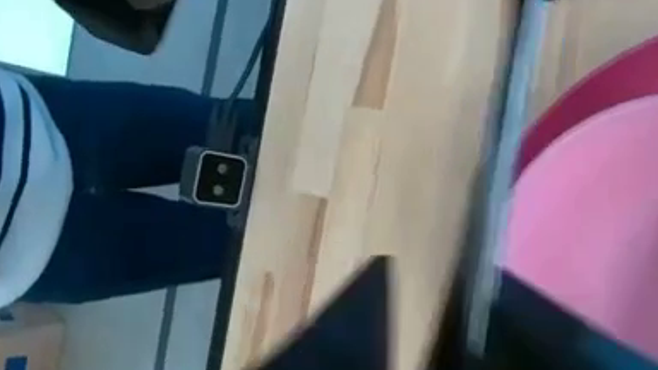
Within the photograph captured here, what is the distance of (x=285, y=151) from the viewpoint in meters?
0.465

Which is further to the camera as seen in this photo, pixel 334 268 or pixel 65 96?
pixel 65 96

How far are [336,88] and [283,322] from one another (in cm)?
18.8

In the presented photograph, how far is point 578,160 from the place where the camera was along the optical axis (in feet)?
0.700

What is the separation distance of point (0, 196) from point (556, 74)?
22.76 inches

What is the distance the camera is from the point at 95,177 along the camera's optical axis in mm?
698

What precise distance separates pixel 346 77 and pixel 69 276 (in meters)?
0.460

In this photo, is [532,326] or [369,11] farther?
[369,11]

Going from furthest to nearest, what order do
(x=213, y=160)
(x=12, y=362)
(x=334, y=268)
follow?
(x=12, y=362) > (x=213, y=160) > (x=334, y=268)

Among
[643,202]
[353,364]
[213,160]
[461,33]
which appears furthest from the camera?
[213,160]

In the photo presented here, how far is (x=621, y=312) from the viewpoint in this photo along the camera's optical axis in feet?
0.775

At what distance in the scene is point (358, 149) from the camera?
405mm

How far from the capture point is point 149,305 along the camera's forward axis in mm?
2051

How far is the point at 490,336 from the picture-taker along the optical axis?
8.8cm

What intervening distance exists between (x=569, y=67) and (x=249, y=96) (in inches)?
10.92

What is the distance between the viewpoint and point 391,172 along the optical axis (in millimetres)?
379

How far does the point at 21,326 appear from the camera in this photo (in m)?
2.481

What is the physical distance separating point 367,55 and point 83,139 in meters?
0.427

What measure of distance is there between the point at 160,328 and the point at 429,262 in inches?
70.79

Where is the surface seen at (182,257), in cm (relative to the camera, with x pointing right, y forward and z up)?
(-19.7, 77.8, -9.9)

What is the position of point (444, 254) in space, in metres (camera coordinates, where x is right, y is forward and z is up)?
(0.072, 0.342, -0.043)

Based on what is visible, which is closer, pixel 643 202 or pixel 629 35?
pixel 643 202

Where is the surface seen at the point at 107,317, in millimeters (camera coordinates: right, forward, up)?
(-873, 2285, -526)
